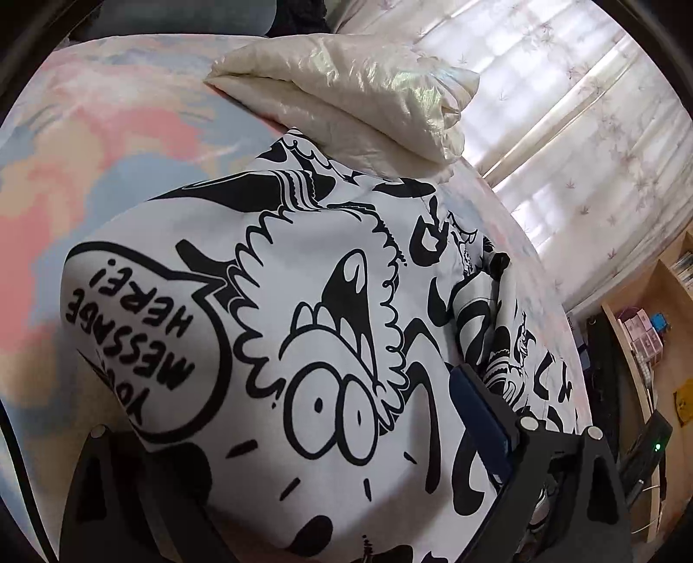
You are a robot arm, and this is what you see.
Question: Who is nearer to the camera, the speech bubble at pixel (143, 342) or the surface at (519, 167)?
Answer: the speech bubble at pixel (143, 342)

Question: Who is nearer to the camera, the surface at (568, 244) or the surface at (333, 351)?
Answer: the surface at (333, 351)

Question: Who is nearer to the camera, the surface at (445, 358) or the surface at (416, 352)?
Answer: the surface at (416, 352)

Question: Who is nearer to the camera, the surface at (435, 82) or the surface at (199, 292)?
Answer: the surface at (199, 292)

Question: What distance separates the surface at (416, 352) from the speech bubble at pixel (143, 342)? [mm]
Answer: approx. 124 millimeters

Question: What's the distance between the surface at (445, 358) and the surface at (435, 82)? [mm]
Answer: approx. 244 millimeters

